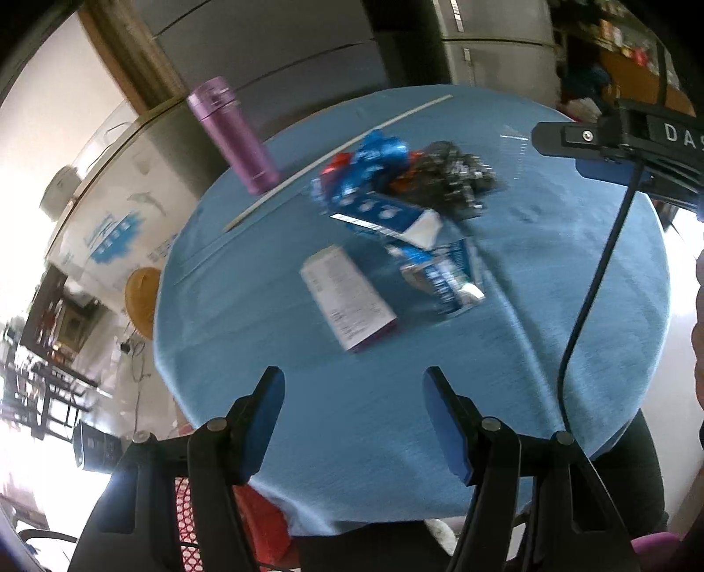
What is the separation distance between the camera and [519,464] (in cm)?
5.4

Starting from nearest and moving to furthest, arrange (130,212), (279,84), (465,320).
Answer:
(465,320) → (279,84) → (130,212)

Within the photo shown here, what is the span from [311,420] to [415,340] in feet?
0.351

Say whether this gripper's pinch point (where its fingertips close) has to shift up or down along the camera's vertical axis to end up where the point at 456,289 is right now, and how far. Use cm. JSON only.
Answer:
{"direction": "up", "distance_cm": 4.5}

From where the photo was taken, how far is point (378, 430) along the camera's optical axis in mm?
185

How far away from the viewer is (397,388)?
19.8cm

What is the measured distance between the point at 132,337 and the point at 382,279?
1885 mm

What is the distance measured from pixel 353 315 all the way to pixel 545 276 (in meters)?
0.182

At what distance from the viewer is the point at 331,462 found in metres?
0.181

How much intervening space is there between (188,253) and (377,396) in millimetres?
399

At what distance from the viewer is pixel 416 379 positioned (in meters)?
0.197

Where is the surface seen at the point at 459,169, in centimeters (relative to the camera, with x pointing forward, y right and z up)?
(24.3, 11.3, 13.9)

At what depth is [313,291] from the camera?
0.252 m

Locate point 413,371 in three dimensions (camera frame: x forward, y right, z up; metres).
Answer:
(0.201, 0.048, -0.054)

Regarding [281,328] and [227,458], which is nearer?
[227,458]

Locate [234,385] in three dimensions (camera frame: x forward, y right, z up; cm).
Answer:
(24.2, -11.6, -8.3)

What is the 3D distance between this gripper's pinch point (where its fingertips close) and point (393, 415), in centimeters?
8.3

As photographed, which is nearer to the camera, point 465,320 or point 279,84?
point 465,320

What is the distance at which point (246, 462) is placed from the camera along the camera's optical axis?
6.6 cm

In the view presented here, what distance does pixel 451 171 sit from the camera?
0.791 feet

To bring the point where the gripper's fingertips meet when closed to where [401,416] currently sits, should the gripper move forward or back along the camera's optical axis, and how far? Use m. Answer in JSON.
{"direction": "forward", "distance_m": 0.055}

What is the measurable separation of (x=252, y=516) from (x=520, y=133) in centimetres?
66.2

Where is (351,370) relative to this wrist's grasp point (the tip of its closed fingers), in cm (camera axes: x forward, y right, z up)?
(8.7, 0.0, -2.2)

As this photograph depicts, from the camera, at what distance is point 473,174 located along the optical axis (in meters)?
0.249

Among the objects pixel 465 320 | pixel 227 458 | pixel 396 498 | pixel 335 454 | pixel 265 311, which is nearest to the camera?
pixel 227 458

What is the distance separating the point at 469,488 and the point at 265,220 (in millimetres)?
398

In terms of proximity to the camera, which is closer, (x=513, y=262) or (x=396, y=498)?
(x=396, y=498)
